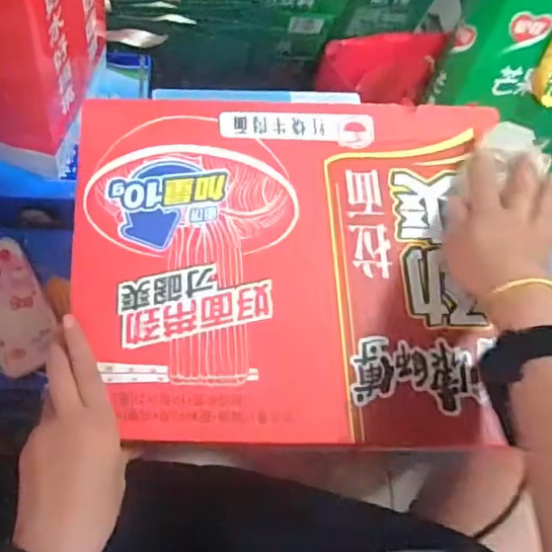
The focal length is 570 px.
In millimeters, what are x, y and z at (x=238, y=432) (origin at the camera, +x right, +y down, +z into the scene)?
(-34, 119, 448)

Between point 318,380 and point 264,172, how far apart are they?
0.601ft

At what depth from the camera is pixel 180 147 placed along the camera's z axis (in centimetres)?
50.5

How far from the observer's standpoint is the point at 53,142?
573 mm

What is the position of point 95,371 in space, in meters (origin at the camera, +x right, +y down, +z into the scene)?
(-0.142, 0.073, 0.427)

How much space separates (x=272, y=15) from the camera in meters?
0.831

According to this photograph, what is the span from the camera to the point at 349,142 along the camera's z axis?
1.799 ft

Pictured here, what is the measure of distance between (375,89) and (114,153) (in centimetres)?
58.7

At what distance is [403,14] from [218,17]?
0.292m

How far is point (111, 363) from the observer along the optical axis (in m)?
0.436

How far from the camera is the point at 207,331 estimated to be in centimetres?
46.4

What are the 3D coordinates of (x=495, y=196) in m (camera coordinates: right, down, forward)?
(0.173, -0.068, 0.530)

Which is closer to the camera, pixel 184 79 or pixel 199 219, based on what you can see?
pixel 199 219

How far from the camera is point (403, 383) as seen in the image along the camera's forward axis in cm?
49.1

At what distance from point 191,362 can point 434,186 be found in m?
0.269

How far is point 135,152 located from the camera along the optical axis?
49.6cm

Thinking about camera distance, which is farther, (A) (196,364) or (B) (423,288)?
(B) (423,288)

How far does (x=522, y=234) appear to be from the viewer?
504 mm

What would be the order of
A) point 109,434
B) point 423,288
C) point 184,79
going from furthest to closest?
point 184,79
point 423,288
point 109,434

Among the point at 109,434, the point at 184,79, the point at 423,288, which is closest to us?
the point at 109,434

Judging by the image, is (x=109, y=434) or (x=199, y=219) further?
(x=199, y=219)

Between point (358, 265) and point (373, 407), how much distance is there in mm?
116
